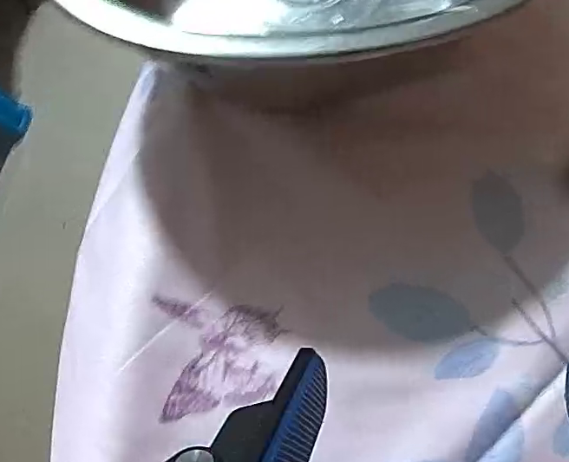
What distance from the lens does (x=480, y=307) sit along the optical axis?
239mm

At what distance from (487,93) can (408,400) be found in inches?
6.58

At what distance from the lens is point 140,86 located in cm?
31.2

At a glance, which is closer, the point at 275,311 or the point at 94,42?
the point at 275,311

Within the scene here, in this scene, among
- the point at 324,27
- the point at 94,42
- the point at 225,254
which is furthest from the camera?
the point at 94,42

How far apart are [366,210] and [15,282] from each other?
116.8 centimetres

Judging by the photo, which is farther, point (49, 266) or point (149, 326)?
point (49, 266)

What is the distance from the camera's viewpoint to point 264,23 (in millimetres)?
297

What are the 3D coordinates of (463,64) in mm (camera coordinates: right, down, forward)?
(96, -94, 275)

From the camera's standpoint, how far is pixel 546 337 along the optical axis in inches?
8.99

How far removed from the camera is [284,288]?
25.9 cm

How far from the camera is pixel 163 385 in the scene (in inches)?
10.04

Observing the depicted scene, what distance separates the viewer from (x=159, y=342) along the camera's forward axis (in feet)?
0.854

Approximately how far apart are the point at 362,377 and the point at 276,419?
156 millimetres

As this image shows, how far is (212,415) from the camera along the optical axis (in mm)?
248

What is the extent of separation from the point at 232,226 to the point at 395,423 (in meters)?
0.123

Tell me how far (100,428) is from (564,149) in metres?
0.285

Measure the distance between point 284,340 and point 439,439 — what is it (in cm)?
8.6

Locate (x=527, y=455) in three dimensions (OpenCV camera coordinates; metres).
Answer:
(0.108, 0.108, 0.215)

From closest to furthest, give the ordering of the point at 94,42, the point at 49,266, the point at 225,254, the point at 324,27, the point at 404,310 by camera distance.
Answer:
the point at 404,310, the point at 225,254, the point at 324,27, the point at 49,266, the point at 94,42

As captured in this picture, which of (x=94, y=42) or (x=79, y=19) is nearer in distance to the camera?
(x=79, y=19)

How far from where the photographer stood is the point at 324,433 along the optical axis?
0.779 ft

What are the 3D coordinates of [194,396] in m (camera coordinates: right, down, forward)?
(-0.047, 0.079, 0.252)
